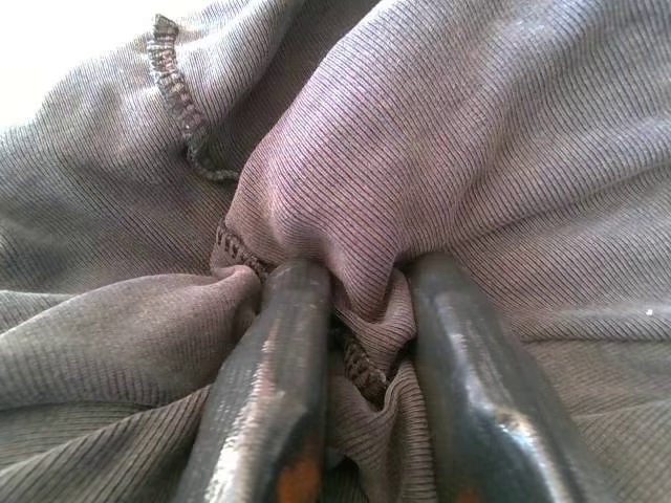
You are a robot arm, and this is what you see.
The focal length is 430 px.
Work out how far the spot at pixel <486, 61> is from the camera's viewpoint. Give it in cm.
7.5 centimetres

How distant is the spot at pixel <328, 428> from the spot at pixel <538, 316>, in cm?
5.1 centimetres

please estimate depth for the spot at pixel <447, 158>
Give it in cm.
7.8 centimetres

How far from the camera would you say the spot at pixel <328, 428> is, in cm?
6.4 centimetres

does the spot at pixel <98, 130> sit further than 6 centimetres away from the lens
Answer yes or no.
yes

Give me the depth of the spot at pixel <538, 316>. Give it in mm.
88 millimetres

